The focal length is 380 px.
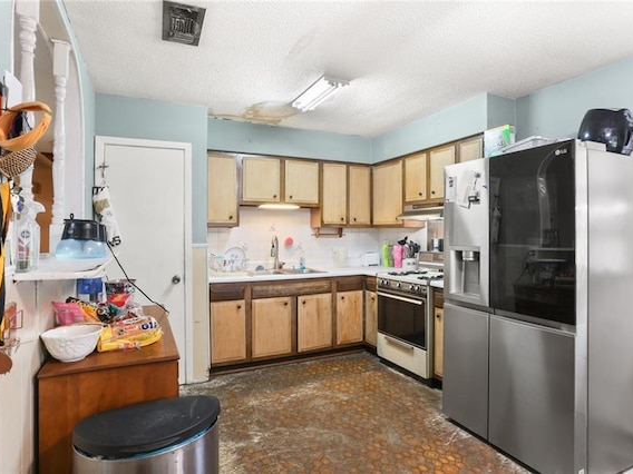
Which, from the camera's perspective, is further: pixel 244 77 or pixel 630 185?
pixel 244 77

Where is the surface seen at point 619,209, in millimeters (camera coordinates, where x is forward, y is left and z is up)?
(2057, -1660, 150)

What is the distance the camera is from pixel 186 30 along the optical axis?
222 cm

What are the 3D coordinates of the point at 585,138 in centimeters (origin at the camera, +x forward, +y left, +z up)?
(229, -164, 60)

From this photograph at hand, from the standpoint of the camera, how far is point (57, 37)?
211cm

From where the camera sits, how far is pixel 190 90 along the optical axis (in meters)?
3.16

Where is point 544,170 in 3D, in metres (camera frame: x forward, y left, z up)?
(2.04, -1.23, 0.36)

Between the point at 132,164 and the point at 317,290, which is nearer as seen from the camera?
the point at 132,164

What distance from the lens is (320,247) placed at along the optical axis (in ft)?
15.5

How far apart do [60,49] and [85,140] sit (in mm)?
1067

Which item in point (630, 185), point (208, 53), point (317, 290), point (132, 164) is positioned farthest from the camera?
point (317, 290)

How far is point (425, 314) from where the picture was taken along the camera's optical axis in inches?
128

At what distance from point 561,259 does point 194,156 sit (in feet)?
9.67

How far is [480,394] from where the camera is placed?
7.88 ft

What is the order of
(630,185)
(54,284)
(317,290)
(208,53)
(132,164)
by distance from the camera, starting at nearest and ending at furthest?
(54,284)
(630,185)
(208,53)
(132,164)
(317,290)

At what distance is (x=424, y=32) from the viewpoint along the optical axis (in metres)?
2.23

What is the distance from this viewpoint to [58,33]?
2083 mm

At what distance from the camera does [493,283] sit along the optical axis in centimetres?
231

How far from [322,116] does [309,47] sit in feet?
4.70

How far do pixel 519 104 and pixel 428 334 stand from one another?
2112mm

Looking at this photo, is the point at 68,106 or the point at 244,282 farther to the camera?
the point at 244,282

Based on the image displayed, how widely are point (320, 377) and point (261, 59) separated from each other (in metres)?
2.68

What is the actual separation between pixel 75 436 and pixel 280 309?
258 centimetres
